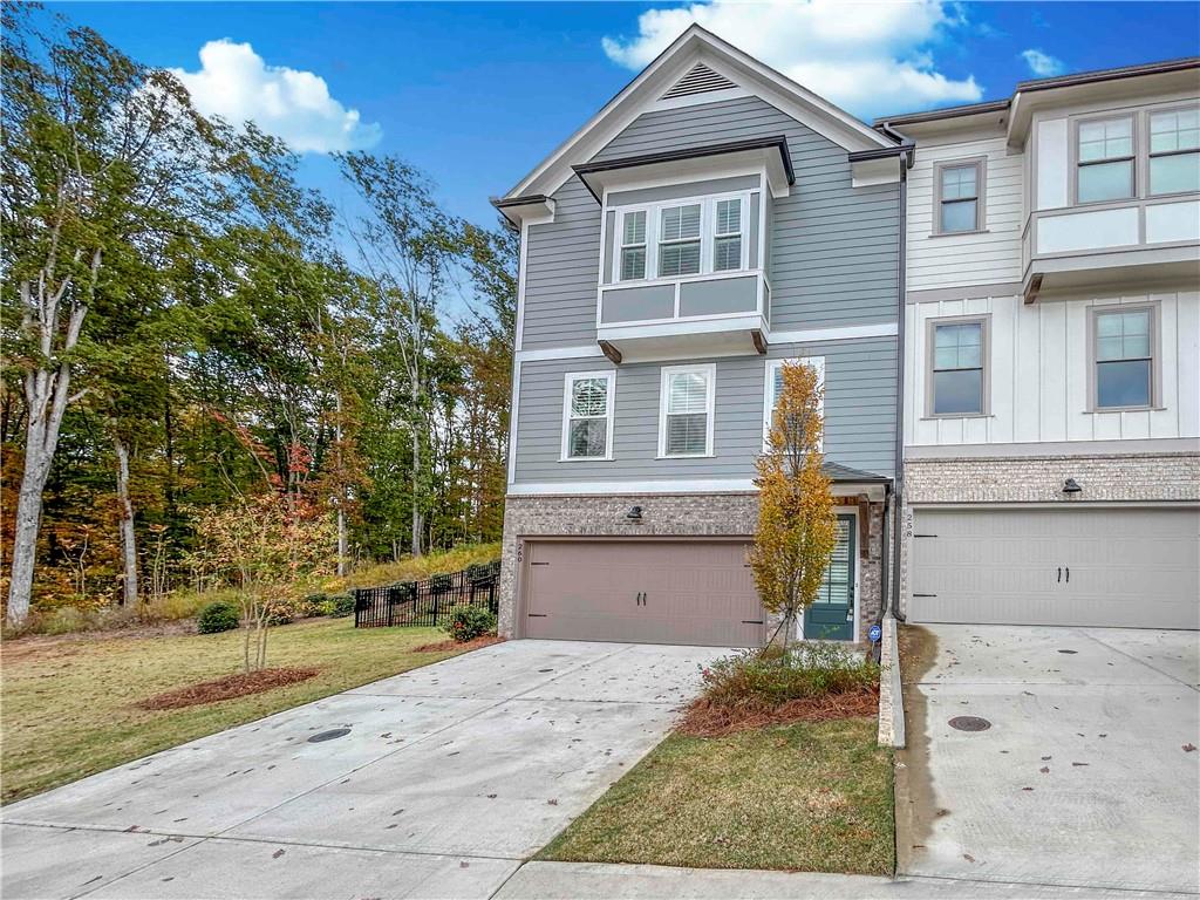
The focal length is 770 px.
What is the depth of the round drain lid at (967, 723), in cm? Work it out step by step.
Opposite edges: (948, 723), (991, 723)
Physical size ≈ 36.1 cm
Size in pixels = 991 − 948 = 43 px
Depth = focal length × physical size / size in pixels = 770 × 36.1 / 43 = 646.4 cm
